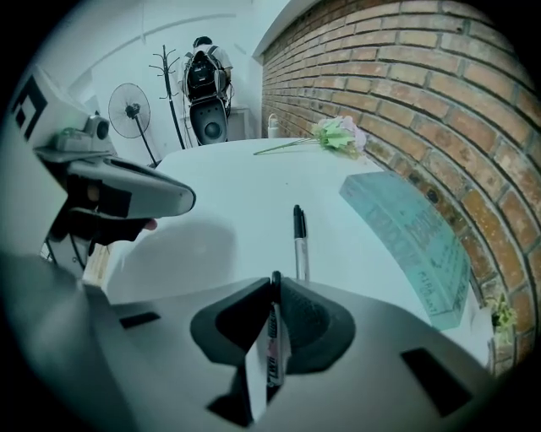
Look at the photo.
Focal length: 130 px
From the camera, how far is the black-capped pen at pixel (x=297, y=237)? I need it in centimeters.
13.5 centimeters.

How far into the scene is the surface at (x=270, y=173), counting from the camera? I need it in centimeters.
22.7 centimeters.

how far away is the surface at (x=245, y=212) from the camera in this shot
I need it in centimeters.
16.4 centimeters.

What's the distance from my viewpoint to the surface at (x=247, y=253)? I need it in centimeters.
12.7 centimeters.

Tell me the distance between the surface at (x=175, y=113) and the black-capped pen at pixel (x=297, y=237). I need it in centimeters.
220.5 centimeters.

